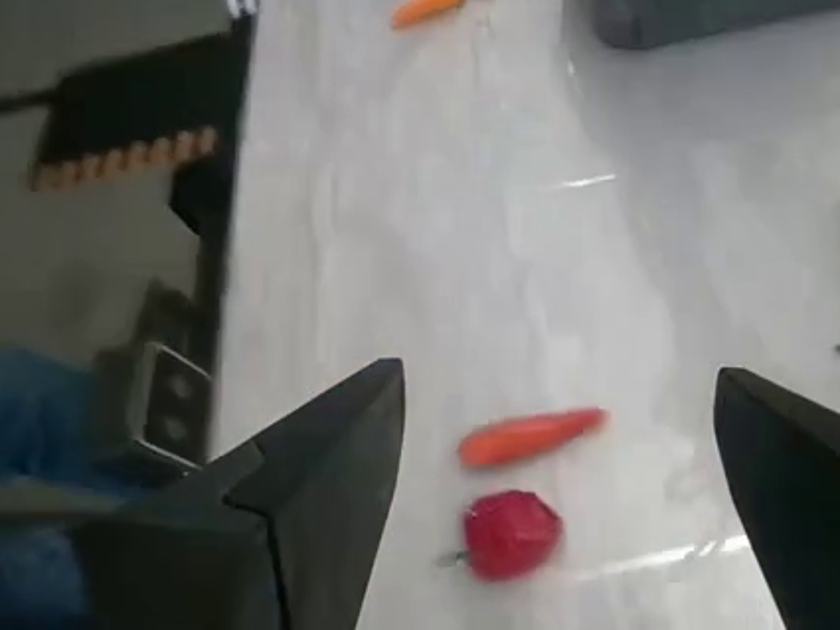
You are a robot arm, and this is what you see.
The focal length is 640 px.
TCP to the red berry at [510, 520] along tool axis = 83 millimetres
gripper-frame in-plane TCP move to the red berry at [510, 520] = left by 9 millimetres; down by 101 millimetres
